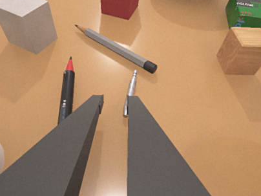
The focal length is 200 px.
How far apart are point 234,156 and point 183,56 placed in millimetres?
113

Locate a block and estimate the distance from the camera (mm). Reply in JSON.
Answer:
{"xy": [26, 20], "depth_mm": 176}

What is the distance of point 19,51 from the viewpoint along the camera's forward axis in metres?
0.208

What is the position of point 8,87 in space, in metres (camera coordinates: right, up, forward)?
(-0.112, 0.010, 0.180)

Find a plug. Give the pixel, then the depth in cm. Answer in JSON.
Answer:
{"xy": [130, 92], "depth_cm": 17.8}

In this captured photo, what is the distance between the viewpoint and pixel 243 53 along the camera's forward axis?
0.183 metres

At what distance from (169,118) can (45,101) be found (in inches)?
4.30

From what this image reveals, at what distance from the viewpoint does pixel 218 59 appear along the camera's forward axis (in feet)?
0.720

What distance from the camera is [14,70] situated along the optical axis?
191 mm

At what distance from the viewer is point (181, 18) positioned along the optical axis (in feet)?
0.874

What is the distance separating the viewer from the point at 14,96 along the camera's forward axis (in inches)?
6.86

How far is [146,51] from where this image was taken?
221 millimetres

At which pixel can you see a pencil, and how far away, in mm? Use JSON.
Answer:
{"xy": [119, 50], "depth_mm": 207}

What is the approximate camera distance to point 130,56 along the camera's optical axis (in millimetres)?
203

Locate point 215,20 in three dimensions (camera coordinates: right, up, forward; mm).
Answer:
(115, 105, 268)
